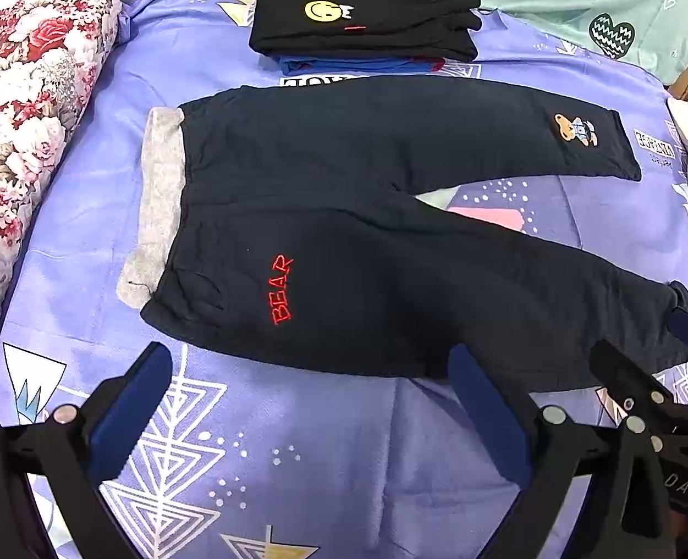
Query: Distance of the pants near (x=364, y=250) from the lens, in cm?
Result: 28.6
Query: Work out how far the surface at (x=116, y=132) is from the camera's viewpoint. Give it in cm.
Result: 32.1
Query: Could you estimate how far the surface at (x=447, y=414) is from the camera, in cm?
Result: 25.6
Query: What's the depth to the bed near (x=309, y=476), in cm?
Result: 23.6
